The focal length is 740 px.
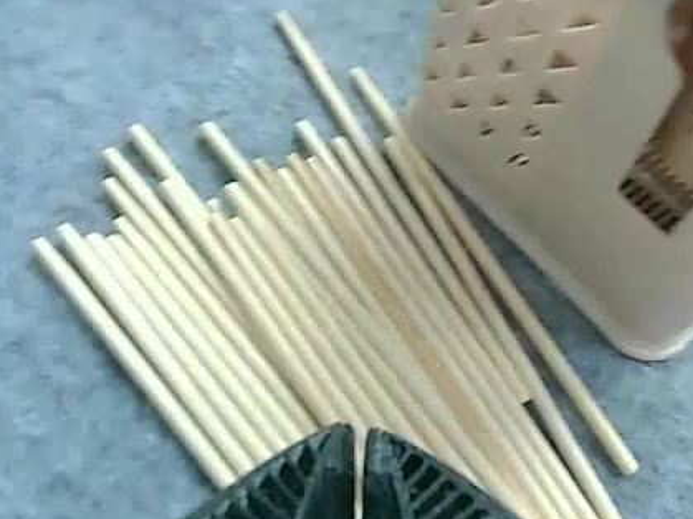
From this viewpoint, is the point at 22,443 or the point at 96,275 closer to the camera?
the point at 22,443

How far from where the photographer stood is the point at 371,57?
1.036 ft

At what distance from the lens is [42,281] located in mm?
245

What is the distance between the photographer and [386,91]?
1.007 feet

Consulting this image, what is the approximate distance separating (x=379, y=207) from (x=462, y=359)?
0.213 ft

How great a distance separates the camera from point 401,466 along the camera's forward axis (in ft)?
0.38

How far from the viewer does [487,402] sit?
0.24m

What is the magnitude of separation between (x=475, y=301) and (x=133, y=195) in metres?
0.12

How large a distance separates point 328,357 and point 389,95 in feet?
0.40

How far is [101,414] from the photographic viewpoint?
0.738 ft

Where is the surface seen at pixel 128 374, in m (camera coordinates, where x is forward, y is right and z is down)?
(0.232, -0.066, 0.035)

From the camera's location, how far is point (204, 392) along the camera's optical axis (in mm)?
231

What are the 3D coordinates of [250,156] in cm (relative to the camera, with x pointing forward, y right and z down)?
(28.0, -3.5, -3.8)

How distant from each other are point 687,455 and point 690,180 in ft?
0.31

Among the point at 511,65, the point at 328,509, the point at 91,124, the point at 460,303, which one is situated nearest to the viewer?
the point at 328,509

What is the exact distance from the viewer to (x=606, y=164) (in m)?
0.23

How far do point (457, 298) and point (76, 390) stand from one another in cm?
12.5

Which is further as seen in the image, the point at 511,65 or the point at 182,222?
the point at 182,222

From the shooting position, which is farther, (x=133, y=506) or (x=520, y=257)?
(x=520, y=257)

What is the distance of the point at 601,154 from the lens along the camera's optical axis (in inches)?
8.84

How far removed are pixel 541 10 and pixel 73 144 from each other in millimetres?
165

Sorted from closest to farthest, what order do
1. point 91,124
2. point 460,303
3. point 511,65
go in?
1. point 511,65
2. point 460,303
3. point 91,124

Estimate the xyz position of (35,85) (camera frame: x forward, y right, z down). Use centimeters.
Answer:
(28.4, -11.2, -6.3)
